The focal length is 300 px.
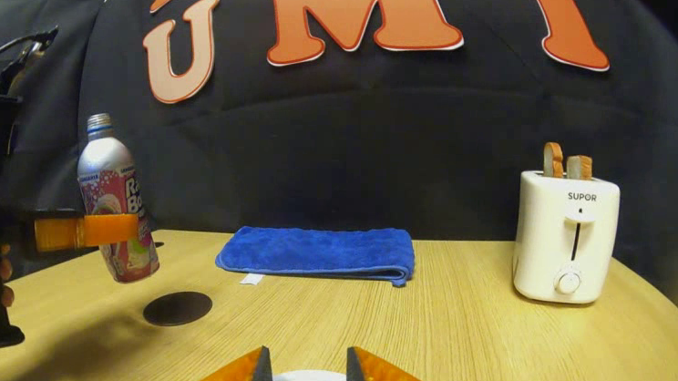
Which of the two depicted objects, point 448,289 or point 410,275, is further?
point 410,275

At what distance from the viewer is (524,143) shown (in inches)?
15.76

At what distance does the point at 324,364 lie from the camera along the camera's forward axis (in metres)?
0.20

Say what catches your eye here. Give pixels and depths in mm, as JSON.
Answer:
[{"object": "wooden table", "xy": [448, 329], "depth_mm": 238}]

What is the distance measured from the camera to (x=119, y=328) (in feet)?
0.73

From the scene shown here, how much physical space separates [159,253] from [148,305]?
9.95 inches

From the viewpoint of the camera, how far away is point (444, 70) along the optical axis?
0.41m

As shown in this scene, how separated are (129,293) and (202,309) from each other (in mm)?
145

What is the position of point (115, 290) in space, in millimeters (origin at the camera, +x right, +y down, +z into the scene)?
(-342, 163, 321)

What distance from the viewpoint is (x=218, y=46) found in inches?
20.40

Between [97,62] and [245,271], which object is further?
[97,62]

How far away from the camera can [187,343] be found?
21.5 cm

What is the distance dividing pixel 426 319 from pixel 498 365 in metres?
0.10

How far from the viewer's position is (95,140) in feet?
0.61

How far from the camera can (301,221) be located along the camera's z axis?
0.56m

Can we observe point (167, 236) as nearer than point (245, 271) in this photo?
No

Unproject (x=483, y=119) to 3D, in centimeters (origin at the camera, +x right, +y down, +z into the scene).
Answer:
(23.3, -13.5, 41.4)

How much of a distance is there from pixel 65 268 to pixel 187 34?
690mm
